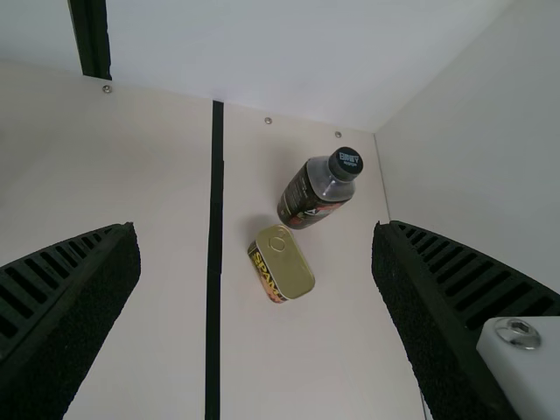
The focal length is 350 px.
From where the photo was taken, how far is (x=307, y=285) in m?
0.453

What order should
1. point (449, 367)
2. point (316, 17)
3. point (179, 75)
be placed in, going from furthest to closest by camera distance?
1. point (179, 75)
2. point (316, 17)
3. point (449, 367)

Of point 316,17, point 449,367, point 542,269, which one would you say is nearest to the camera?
point 449,367

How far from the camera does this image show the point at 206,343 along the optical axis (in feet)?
1.397

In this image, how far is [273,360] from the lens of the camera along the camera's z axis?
44.6 cm

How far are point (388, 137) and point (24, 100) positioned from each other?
1.913ft

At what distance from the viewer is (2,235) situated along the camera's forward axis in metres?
0.392

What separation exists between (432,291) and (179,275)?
1.344 ft

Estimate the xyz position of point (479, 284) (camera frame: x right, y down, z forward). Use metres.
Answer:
(0.045, 0.017, 0.078)

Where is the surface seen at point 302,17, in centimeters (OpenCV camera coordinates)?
(2.9, -25.3, 44.8)

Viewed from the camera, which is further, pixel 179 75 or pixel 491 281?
pixel 179 75

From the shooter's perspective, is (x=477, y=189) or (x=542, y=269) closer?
(x=542, y=269)

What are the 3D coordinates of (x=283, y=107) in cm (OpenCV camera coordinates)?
(0.6, -18.0, 60.6)

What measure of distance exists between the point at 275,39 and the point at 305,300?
372 mm

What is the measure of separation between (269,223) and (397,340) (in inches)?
10.55

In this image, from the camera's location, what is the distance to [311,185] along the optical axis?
0.438 m

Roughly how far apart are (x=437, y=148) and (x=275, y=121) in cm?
27.3

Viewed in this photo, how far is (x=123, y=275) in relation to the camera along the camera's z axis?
104mm

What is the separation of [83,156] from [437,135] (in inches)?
20.50

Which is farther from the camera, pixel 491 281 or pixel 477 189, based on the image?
pixel 477 189

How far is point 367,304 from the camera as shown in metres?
0.533

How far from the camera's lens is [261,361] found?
1.447 ft

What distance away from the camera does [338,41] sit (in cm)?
48.7
